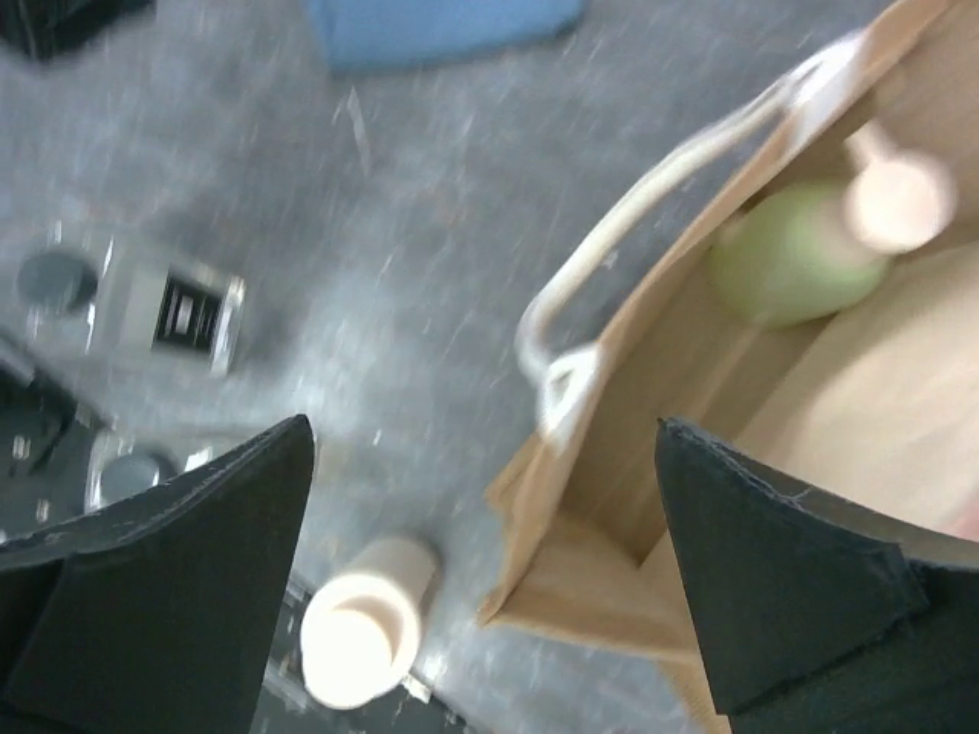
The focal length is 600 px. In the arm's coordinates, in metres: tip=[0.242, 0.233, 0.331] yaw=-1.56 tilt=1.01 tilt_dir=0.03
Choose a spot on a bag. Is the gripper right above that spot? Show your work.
Bag: at (589, 577)
Where the gripper would land: (500, 437)
Offset right in the picture ≈ 0.043 m
Offset up in the picture ≈ -0.063 m
Picture right, in the arm's axes = (cos(yaw), sin(yaw)) = (cos(-1.56), sin(-1.56)) = (0.011, -1.000)
Picture up, in the arm's axes = (-sin(yaw), cos(yaw)) = (1.000, 0.011)
Move = offset right · picture right + offset up · picture up = 0.043 · (0.011, -1.000) + (-0.063) · (1.000, 0.011) = (-0.063, -0.044) m
Goal = tip + move = (0.242, 0.233) + (-0.063, -0.044) = (0.179, 0.189) m
Distance to move = √((-0.063)² + (-0.044)²) = 0.077 m
Lined up (within 0.02 m)? 0.077 ≥ 0.02, so no
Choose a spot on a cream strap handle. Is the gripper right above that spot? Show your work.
Cream strap handle: at (814, 90)
Where the gripper would land: (500, 437)
Offset right in the picture ≈ 0.127 m
Offset up in the picture ≈ 0.134 m
Picture right, in the arm's axes = (cos(yaw), sin(yaw)) = (cos(-1.56), sin(-1.56)) = (0.011, -1.000)
Picture up, in the arm's axes = (-sin(yaw), cos(yaw)) = (1.000, 0.011)
Move = offset right · picture right + offset up · picture up = 0.127 · (0.011, -1.000) + 0.134 · (1.000, 0.011) = (0.135, -0.126) m
Goal = tip + move = (0.242, 0.233) + (0.135, -0.126) = (0.377, 0.107) m
Distance to move = √(0.135² + (-0.126)²) = 0.185 m
Lined up (within 0.02 m)? 0.185 ≥ 0.02, so no
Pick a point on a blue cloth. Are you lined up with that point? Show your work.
Blue cloth: at (364, 34)
Where the gripper would land: (500, 437)
Offset right in the picture ≈ -0.105 m
Offset up in the picture ≈ 0.320 m
Picture right, in the arm's axes = (cos(yaw), sin(yaw)) = (cos(-1.56), sin(-1.56)) = (0.011, -1.000)
Picture up, in the arm's axes = (-sin(yaw), cos(yaw)) = (1.000, 0.011)
Move = offset right · picture right + offset up · picture up = -0.105 · (0.011, -1.000) + 0.320 · (1.000, 0.011) = (0.319, 0.109) m
Goal = tip + move = (0.242, 0.233) + (0.319, 0.109) = (0.561, 0.342) m
Distance to move = √(0.319² + 0.109²) = 0.337 m
Lined up (within 0.02 m)? 0.337 ≥ 0.02, so no
